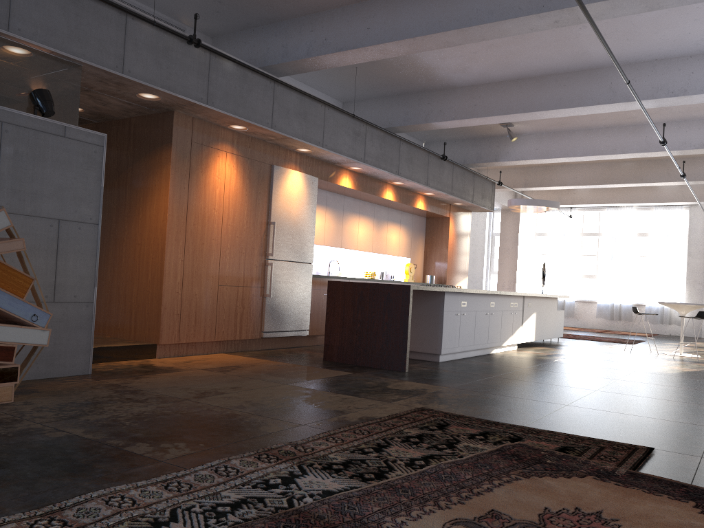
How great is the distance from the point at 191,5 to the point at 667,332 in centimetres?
1588

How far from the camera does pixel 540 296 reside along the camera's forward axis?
36.3 ft

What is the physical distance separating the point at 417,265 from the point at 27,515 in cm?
1073

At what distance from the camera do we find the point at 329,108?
820 centimetres

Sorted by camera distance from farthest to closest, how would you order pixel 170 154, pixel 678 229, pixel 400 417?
1. pixel 678 229
2. pixel 170 154
3. pixel 400 417

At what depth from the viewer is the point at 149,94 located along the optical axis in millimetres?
6102

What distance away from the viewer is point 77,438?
3.33m

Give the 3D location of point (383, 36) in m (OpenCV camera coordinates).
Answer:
(0.06, -2.53, 6.38)

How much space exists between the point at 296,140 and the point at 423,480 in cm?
570

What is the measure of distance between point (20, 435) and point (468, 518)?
2479mm

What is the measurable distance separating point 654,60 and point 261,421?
6.70 m

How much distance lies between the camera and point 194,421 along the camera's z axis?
12.7ft

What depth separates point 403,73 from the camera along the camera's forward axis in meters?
8.64

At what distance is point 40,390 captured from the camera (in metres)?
4.57

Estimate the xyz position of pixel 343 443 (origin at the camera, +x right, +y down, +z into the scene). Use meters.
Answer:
(-0.20, 0.95, 3.47)

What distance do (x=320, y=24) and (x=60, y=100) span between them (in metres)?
2.96

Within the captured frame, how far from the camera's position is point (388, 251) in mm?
11652

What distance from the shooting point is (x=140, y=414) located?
13.0 ft

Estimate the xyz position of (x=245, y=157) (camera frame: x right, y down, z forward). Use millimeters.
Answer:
(-1652, -1493, 7603)

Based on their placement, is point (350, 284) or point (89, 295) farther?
point (350, 284)

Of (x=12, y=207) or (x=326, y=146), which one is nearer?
(x=12, y=207)

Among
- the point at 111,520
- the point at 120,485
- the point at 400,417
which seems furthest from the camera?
the point at 400,417

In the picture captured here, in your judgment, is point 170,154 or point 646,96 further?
point 646,96
